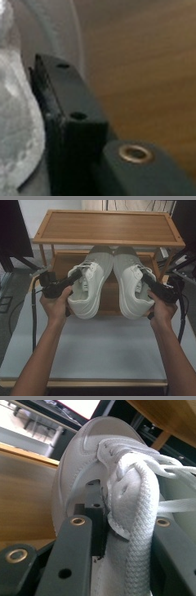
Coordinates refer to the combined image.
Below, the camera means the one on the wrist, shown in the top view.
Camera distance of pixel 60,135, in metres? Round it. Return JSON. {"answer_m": 0.08}
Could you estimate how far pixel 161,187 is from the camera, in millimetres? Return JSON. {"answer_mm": 71}
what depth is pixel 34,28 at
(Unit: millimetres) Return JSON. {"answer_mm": 149}
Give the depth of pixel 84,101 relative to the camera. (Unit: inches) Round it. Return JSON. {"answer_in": 3}
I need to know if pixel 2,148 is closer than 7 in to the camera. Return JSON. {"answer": true}
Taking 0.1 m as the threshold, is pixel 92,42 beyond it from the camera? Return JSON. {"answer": true}
